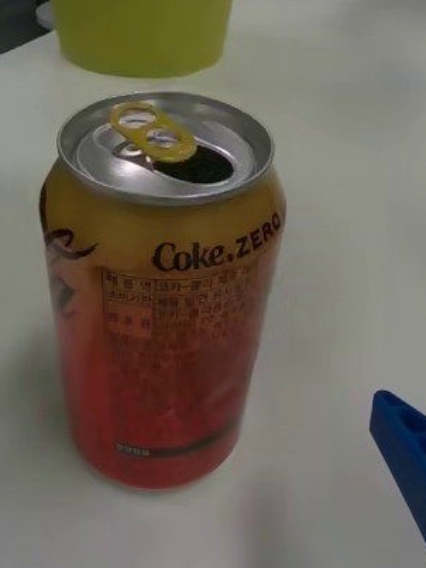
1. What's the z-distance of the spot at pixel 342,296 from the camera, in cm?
28.6
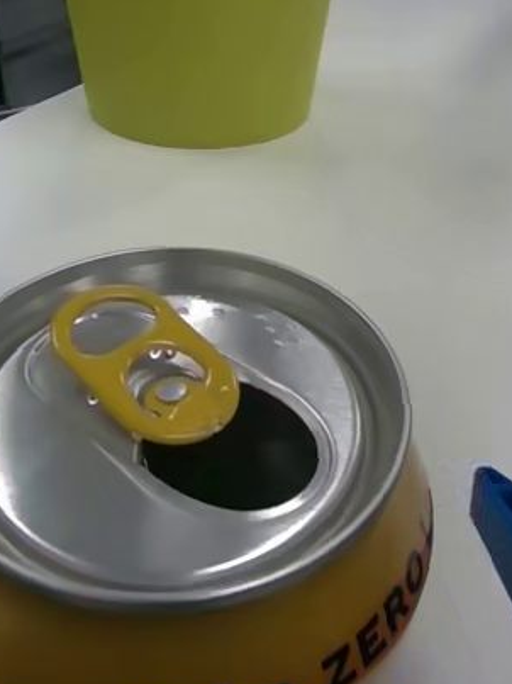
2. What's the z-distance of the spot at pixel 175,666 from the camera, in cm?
6.4
